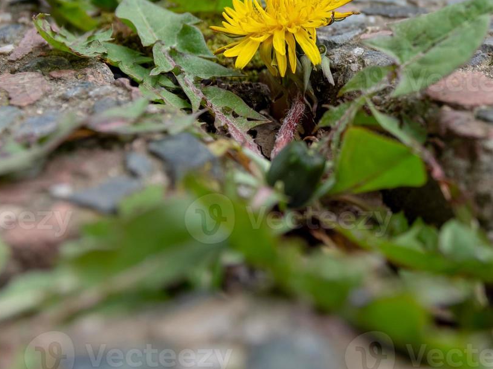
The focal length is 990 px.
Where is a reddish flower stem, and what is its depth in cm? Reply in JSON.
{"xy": [290, 123], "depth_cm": 24.4}
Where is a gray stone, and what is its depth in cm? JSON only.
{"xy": [106, 194], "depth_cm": 20.2}
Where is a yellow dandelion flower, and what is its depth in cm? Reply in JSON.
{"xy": [283, 23], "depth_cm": 23.9}
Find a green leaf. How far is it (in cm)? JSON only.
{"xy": [435, 42], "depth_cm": 23.0}
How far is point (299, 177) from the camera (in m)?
0.21
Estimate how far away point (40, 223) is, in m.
0.19
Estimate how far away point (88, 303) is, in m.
0.18
